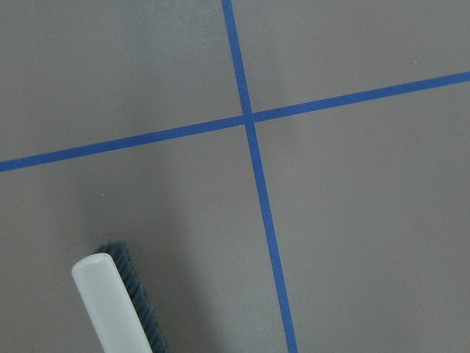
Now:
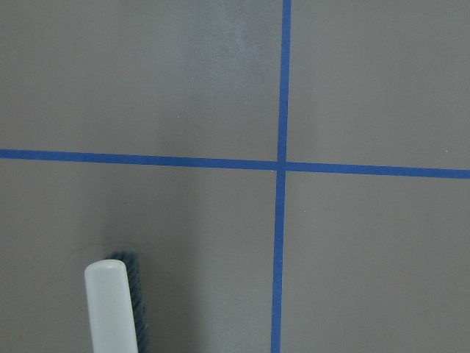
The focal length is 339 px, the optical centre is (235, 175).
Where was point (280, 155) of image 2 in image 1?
[244, 107]
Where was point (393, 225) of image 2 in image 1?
[376, 151]
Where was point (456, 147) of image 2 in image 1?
[425, 56]
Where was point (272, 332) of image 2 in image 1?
[277, 284]
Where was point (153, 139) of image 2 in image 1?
[110, 122]
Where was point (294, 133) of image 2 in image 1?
[254, 81]
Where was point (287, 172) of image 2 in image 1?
[256, 124]
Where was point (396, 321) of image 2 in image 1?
[396, 246]
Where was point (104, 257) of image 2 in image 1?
[92, 252]
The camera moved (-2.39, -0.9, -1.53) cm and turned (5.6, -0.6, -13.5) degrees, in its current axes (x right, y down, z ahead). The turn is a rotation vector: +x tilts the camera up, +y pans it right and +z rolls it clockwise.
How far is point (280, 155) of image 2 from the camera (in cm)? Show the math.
Match in image 1: (244, 107)
Lens distortion: small
With the camera's turn undone = (244, 107) rotated by (-5.6, 0.6, 13.5) degrees = (259, 145)
Disparity in x = 259 - 280 = -21 px
Pixels from centre = 259 - 235 = 24 px
Depth = (focal length * move right - pixels from centre * move ahead) / disparity = (339 * (-2.39) - 24 * (-1.53)) / (-21) = (-810.21 - (-36.72)) / (-21) = -773.49 / (-21) = 36.8 cm
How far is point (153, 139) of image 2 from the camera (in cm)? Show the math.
Match in image 1: (110, 122)
Lens distortion: small
With the camera's turn undone = (110, 122) rotated by (-5.6, 0.6, 13.5) degrees = (127, 129)
Disparity in x = 127 - 153 = -26 px
Pixels from centre = 127 - 235 = -108 px
Depth = (focal length * move right - pixels from centre * move ahead) / disparity = (339 * (-2.39) - (-108) * (-1.53)) / (-26) = (-810.21 - 165.24) / (-26) = -975.45 / (-26) = 37.5 cm
